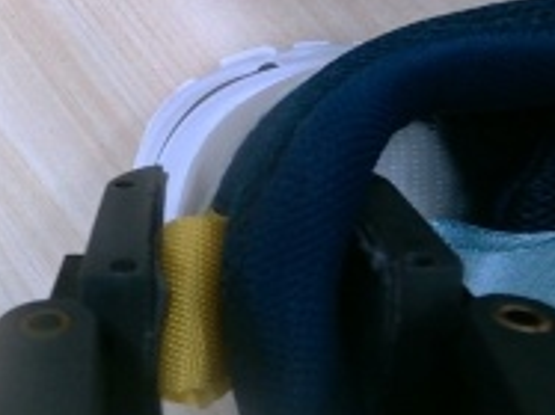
The depth of the spot at (x=455, y=286) is 7.8 cm.
Between the navy shoe at (x=506, y=211) and the spot at (x=244, y=111), the lens is nearest to the navy shoe at (x=506, y=211).
When the spot at (x=238, y=291) and the spot at (x=241, y=108) are compared by camera distance, the farther is the spot at (x=241, y=108).
The distance between the lens and the spot at (x=479, y=164) is 10.8 cm.
